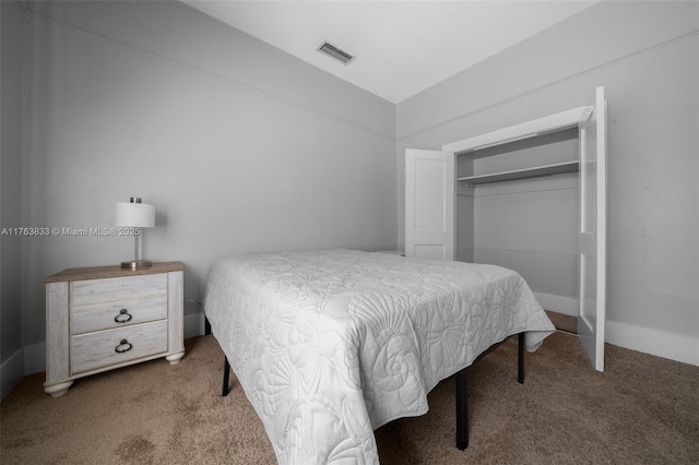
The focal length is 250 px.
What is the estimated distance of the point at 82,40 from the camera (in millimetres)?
1820

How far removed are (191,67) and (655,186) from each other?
3950 mm

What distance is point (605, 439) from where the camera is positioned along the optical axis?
113 cm

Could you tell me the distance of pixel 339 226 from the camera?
3227 mm

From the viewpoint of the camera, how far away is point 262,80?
2.64m

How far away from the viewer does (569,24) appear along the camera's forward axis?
237 cm

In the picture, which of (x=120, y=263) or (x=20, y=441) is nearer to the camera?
(x=20, y=441)

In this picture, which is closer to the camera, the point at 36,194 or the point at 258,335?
the point at 258,335

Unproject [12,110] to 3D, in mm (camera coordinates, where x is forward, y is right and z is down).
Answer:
(1536, -2042, -738)

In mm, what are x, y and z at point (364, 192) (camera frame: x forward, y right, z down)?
(3520, 205, -554)

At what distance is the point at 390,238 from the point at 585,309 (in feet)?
7.50

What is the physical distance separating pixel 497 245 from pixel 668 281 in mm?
1482

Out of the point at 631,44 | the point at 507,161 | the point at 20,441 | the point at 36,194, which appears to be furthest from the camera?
the point at 507,161

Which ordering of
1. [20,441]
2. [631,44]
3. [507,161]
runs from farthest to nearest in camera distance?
[507,161], [631,44], [20,441]

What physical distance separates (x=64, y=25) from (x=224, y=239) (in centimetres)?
182

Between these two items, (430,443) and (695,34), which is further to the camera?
(695,34)

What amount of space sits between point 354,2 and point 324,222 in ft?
6.90

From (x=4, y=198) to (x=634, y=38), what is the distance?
456 centimetres

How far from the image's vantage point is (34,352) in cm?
165

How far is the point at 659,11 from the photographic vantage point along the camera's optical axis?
1.94 meters

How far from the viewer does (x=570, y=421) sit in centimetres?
123

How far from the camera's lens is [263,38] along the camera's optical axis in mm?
2631

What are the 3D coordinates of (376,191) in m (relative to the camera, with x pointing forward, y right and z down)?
(3.67, 0.39, -0.59)
